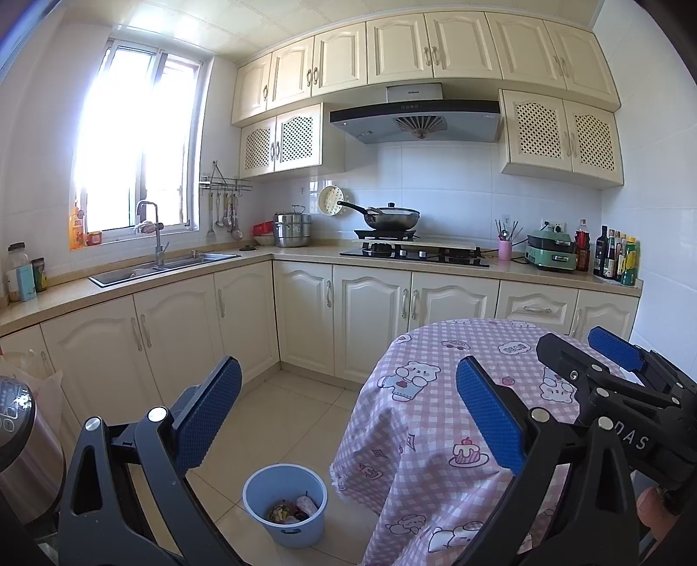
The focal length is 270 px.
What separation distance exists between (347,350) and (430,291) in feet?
1.872

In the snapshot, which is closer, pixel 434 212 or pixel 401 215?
pixel 401 215

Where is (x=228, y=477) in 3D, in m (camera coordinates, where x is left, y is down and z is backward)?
(0.504, 0.812, -0.830)

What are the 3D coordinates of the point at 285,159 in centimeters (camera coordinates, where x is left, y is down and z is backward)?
(43.1, -85.5, -168.0)

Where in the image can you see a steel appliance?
(22,449)

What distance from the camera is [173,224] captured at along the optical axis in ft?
5.228

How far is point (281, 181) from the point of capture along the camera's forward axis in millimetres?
2078

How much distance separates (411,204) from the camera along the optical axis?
170.1 centimetres

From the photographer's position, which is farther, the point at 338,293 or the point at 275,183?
the point at 275,183

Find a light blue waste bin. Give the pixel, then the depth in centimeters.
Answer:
(285, 505), 68.4 centimeters

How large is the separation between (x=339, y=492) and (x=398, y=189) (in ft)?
5.566

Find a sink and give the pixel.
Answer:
(166, 265)

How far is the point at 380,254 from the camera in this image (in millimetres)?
1453

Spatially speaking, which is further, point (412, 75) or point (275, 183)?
point (275, 183)

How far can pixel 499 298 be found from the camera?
106.2cm

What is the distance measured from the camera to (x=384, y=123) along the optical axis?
1.320 metres

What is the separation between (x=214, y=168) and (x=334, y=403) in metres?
1.764

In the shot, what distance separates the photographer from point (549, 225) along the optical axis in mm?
1320

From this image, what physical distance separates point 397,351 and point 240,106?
80.93 inches

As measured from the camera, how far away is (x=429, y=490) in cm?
29.5
